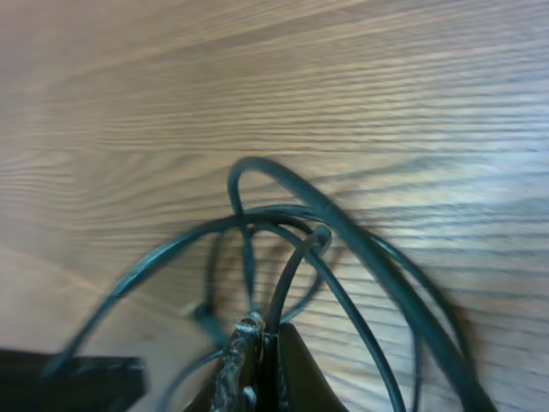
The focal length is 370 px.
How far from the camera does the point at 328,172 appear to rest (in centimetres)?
22.3

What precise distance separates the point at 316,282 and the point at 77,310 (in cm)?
26.9

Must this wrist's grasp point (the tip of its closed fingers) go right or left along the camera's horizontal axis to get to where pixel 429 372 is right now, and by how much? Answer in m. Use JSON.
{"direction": "right", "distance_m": 0.077}

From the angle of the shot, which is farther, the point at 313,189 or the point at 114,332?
the point at 114,332

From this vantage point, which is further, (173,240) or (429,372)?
(173,240)

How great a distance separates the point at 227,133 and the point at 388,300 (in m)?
0.159

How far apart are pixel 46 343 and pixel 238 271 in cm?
27.9

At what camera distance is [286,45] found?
0.248 metres

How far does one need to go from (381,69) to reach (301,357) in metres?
0.182

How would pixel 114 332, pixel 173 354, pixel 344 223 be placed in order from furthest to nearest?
pixel 114 332, pixel 173 354, pixel 344 223

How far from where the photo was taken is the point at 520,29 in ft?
0.565

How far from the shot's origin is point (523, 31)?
0.172m

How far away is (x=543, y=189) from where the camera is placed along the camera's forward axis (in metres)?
0.163

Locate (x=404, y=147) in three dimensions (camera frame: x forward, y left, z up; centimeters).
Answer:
(19.9, -7.0, 3.2)

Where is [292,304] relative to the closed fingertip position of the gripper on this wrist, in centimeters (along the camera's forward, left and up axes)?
(13.4, -1.1, -2.6)

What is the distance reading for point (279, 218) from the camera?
239mm

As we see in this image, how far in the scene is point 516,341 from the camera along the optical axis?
0.537 ft

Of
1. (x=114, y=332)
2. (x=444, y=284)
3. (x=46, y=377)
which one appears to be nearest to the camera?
(x=46, y=377)

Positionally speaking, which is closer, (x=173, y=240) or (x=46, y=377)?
(x=46, y=377)

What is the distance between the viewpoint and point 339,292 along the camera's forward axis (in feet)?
0.684

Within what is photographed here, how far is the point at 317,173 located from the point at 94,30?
0.324 metres

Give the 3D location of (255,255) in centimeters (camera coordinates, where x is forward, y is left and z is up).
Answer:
(24.8, 1.3, -3.3)

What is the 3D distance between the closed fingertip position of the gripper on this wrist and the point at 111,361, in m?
0.125

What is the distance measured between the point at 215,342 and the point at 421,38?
0.231m

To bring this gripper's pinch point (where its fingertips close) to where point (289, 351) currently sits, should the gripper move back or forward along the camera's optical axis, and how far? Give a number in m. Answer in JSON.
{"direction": "back", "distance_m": 0.020}

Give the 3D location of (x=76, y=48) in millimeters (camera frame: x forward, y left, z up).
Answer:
(414, 224, 177)

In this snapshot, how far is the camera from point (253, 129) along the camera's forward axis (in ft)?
0.847
